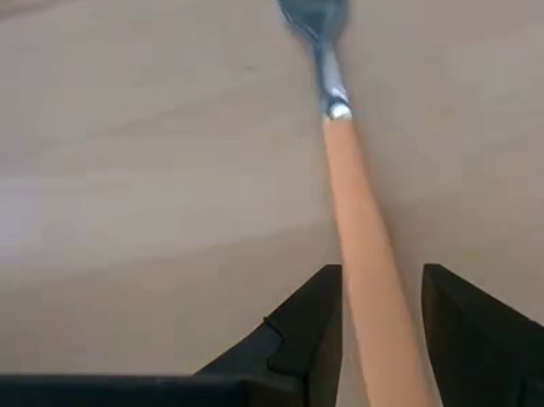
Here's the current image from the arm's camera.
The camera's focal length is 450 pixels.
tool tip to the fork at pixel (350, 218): 5.2 centimeters
